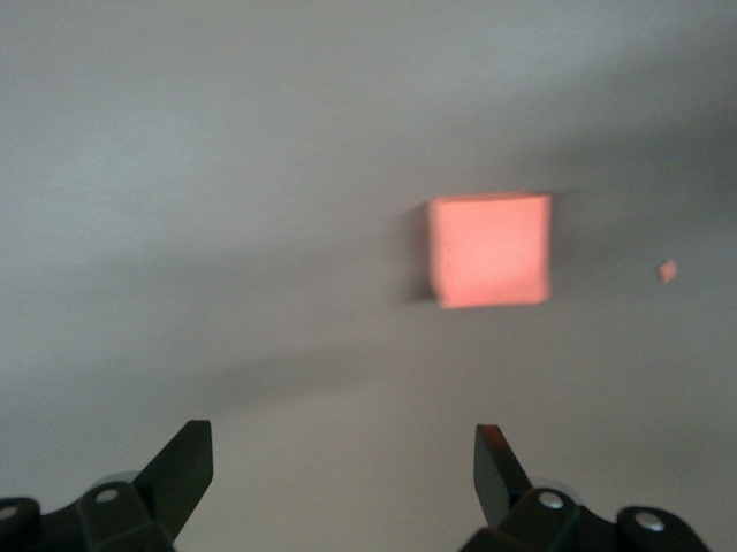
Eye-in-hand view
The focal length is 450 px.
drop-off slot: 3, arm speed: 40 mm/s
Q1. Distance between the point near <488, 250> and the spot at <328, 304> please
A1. 12.3 cm

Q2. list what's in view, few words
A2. pinkish-red cube, small reddish bit, black gripper fingers, grey surface

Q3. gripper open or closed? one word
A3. open

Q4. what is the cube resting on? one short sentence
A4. The cube is on a plain grey surface.

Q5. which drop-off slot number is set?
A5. slot 3

